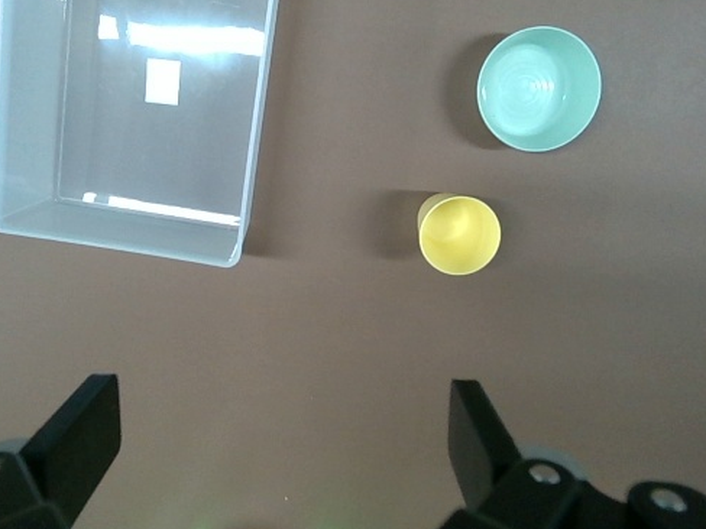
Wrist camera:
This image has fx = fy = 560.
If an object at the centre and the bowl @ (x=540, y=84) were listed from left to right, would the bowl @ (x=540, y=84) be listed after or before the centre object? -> after
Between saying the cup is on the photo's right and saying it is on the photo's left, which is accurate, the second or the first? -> the first
